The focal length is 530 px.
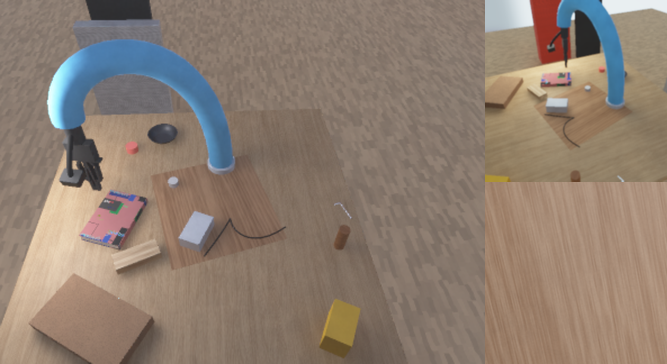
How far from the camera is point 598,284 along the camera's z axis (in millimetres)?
169

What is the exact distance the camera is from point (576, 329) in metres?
0.171

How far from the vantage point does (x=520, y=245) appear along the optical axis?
0.163 metres

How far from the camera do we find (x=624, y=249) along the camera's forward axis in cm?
16.7

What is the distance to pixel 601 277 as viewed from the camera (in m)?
0.168

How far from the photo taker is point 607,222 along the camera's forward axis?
0.165 m
